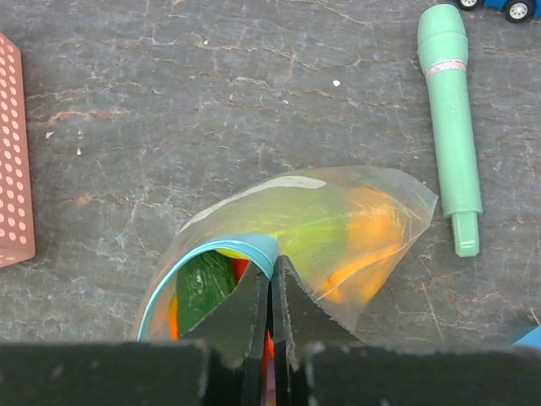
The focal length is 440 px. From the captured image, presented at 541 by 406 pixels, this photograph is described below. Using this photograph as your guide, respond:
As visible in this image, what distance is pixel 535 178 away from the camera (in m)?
0.386

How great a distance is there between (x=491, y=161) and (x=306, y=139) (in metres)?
0.173

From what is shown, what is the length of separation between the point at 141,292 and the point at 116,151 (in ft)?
0.515

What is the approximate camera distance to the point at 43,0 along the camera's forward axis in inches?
21.97

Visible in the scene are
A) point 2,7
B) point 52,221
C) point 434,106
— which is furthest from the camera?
point 2,7

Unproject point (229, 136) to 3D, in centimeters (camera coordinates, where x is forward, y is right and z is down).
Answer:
(45.3, -4.3, -6.8)

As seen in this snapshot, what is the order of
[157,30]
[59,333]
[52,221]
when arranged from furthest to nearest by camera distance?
[157,30]
[52,221]
[59,333]

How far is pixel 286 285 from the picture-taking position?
0.112 m

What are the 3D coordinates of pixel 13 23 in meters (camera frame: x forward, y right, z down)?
(0.556, -0.324, -0.226)

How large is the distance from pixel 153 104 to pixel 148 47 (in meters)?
0.075

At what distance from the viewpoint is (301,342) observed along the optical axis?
0.077 m

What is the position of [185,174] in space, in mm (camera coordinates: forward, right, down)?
(450, -87, -29)

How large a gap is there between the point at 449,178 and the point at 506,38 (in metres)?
0.173

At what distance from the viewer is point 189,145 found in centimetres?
45.9

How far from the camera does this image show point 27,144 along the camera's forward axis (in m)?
0.495

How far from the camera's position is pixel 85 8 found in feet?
1.776

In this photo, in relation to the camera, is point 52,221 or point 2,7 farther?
point 2,7

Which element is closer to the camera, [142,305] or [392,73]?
[142,305]

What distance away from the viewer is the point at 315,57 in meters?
0.463

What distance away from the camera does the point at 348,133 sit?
431 millimetres

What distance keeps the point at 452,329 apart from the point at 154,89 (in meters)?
0.387

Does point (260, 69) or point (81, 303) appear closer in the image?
point (81, 303)

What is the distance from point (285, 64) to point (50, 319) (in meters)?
0.354
